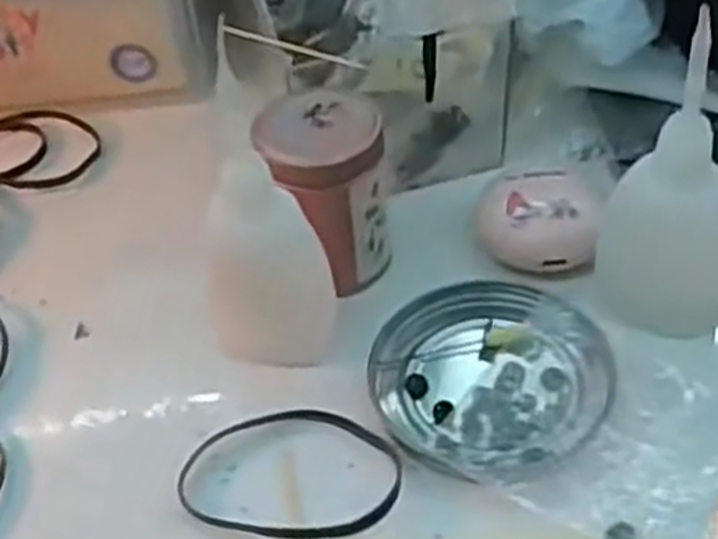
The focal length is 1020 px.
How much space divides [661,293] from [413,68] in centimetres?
12.1

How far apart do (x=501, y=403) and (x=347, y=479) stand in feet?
0.184

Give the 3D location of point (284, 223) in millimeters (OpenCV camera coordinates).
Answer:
(-24, -15, 326)

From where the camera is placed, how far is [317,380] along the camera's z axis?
1.145 feet

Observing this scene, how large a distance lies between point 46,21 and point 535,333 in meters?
0.252

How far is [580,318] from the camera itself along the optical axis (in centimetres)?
35.2

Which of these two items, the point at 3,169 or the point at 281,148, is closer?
the point at 281,148

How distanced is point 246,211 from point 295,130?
43mm

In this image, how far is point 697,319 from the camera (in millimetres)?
336

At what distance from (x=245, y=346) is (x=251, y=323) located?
0.010m

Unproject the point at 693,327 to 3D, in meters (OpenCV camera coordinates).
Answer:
(0.110, 0.019, 0.337)

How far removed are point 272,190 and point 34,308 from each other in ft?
0.404

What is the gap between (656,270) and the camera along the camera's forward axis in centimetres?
33.4

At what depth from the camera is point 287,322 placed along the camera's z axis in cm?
34.3

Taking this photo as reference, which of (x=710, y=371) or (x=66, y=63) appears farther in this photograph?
(x=66, y=63)

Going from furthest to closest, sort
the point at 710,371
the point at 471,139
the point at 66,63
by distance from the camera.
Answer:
the point at 66,63 > the point at 471,139 > the point at 710,371

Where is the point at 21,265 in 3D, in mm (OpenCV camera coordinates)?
(-135, -2, 406)

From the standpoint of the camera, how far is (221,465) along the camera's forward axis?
329 millimetres

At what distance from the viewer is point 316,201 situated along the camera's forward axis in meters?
0.342

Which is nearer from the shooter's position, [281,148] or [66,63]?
[281,148]

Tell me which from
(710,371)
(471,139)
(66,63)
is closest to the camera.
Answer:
(710,371)

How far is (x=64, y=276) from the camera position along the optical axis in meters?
0.399

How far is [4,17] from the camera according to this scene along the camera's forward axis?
437mm
